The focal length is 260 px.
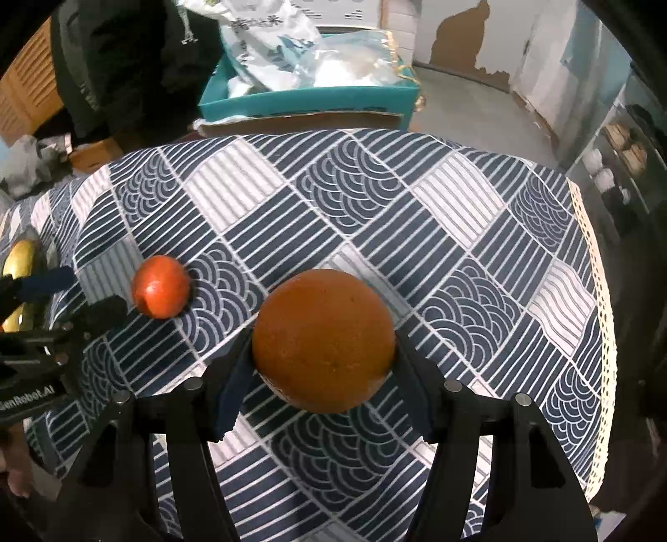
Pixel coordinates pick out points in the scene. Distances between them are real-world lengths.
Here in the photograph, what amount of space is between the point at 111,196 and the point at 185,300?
0.175 m

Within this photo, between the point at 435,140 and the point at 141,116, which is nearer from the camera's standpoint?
the point at 435,140

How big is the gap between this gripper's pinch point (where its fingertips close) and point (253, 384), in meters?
0.073

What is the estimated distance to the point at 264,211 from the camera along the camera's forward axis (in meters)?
0.208

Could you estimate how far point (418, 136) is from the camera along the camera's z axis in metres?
0.214

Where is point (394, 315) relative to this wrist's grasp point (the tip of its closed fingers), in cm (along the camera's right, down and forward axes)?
(5.1, -0.4, 4.8)

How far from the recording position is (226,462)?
0.132m

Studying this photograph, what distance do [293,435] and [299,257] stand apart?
13.0 centimetres

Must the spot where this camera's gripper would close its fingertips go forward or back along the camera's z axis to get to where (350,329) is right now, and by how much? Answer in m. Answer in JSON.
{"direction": "back", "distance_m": 0.039}

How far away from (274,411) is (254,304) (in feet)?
0.257

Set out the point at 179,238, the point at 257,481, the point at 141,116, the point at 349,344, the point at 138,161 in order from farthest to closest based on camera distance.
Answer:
the point at 141,116 → the point at 138,161 → the point at 179,238 → the point at 257,481 → the point at 349,344

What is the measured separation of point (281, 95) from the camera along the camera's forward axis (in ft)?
1.020

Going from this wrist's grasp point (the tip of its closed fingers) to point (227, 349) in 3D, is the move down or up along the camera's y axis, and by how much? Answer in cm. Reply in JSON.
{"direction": "down", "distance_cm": 2.2}

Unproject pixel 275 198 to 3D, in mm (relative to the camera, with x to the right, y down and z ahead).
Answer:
(-40, -60, 211)

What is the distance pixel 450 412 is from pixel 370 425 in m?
0.105

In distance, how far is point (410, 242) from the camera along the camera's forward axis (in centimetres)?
19.5

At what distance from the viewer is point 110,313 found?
0.107 metres

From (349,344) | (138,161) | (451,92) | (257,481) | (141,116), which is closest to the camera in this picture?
(349,344)

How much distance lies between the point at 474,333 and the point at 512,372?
5.0 cm

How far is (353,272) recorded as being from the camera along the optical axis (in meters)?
0.190

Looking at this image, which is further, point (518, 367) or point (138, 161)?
point (138, 161)

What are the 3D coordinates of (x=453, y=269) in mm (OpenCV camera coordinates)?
(105, 0, 187)

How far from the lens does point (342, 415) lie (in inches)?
5.91

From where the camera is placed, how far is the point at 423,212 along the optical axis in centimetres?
20.0

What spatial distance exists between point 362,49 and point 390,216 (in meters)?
0.318

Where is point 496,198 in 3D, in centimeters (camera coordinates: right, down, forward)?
(16.6, -6.8, 19.8)

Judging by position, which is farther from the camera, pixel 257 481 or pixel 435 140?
pixel 435 140
